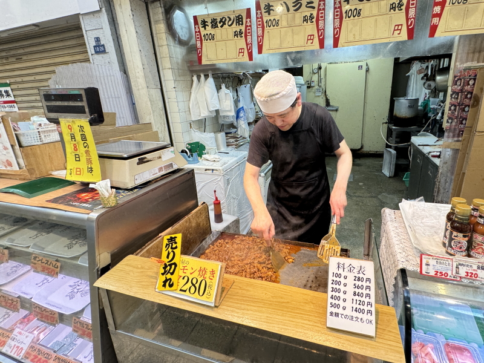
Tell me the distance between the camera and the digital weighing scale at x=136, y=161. Roughly 129cm from the viewpoint.
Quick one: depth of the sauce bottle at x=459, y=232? Roughly 112cm.
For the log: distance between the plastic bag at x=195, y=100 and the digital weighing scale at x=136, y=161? ~213cm
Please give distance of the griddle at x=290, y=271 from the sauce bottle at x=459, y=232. 64cm
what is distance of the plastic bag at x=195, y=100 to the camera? It's 328cm away.
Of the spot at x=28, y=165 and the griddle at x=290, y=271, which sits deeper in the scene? The spot at x=28, y=165 is the farther one.
